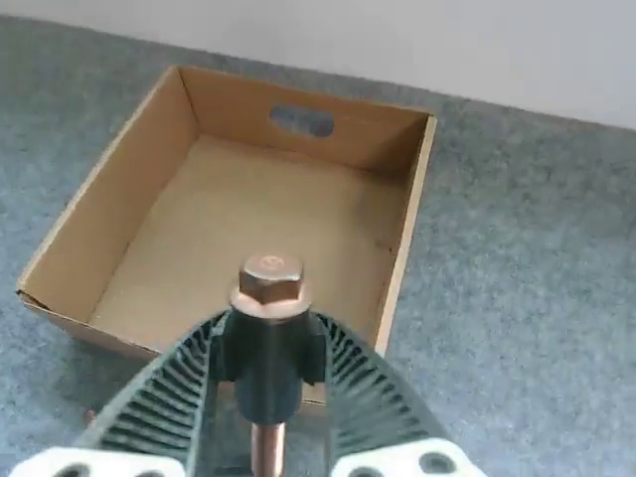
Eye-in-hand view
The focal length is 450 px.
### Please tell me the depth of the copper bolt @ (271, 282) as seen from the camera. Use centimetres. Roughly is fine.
Somewhere near 11 cm.

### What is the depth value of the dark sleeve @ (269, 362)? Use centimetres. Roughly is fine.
It's about 11 cm away.

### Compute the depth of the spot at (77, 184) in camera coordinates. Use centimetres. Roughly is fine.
Approximately 37 cm.

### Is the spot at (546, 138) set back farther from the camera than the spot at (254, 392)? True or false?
True

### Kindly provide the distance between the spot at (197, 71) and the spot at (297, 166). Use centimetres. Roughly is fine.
I'd say 10 cm.

